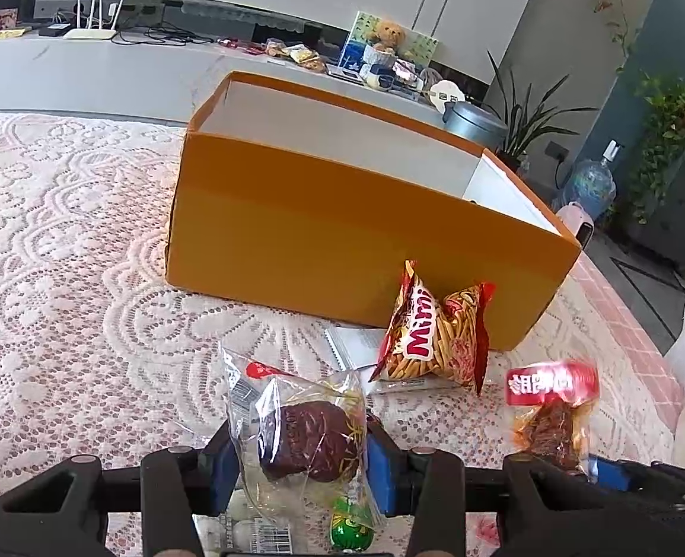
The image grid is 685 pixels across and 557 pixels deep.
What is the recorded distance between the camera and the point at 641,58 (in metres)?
1.844

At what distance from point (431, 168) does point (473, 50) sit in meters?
1.741

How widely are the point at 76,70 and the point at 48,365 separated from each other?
62.69 inches

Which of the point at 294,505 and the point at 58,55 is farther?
the point at 58,55

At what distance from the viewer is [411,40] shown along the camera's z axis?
173.6 centimetres

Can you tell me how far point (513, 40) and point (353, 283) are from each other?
2087 mm

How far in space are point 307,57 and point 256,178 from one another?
1.605 metres

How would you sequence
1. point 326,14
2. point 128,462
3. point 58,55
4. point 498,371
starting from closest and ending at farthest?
point 128,462, point 498,371, point 58,55, point 326,14

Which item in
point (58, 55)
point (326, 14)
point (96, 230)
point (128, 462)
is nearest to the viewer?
point (128, 462)

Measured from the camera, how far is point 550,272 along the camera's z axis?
31.1cm

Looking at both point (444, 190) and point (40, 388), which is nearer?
point (40, 388)

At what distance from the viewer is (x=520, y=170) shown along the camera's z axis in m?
2.045

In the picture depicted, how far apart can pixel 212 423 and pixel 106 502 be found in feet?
0.488

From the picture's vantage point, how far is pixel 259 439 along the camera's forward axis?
0.127 m

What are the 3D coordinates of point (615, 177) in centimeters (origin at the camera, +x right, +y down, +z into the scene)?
(170.5, -67.3, 233.9)

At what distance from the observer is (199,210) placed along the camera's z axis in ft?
0.835

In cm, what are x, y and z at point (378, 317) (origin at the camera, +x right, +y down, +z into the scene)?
(2.6, 2.8, 32.1)

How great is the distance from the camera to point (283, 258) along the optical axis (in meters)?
0.283

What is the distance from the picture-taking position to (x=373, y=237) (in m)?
0.279

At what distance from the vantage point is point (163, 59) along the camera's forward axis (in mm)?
1379

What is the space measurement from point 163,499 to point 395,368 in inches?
8.28

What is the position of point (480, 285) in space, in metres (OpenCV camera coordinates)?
(0.099, 0.004, 0.307)

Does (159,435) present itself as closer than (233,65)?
Yes
